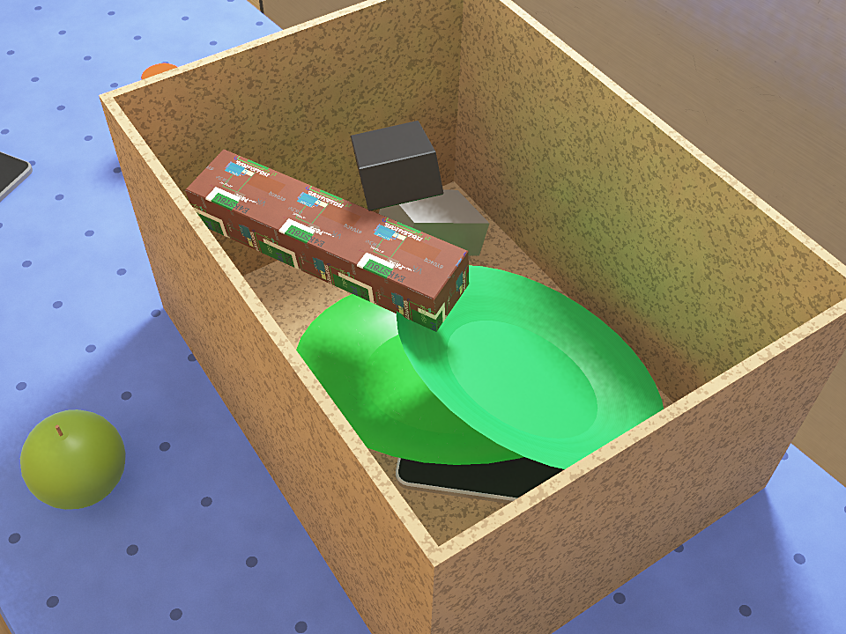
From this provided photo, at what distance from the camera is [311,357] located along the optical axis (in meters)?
0.729

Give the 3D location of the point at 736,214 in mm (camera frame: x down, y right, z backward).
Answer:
(-64, 195, -599)

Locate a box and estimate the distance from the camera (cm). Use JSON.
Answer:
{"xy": [397, 165], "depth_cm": 62.8}

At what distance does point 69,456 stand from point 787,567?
0.498 metres

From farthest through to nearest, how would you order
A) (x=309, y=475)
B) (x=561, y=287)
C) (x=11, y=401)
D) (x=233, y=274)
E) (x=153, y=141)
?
(x=561, y=287)
(x=11, y=401)
(x=153, y=141)
(x=309, y=475)
(x=233, y=274)

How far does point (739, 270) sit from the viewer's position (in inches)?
24.37

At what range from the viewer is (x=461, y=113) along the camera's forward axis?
33.10 inches

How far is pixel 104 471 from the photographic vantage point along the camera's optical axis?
2.160 feet

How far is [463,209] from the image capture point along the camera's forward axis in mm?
827

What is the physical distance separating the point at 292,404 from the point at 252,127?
0.272m

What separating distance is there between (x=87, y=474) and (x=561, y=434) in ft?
1.048

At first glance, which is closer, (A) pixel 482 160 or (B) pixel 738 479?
(B) pixel 738 479

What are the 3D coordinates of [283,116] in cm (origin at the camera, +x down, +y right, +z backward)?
(-15.3, -10.7, -73.5)

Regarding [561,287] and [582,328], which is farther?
[561,287]

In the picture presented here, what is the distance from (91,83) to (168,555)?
1.816ft

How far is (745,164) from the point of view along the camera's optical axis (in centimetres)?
99.3

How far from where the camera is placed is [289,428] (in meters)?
0.574

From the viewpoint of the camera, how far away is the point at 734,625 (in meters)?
0.642
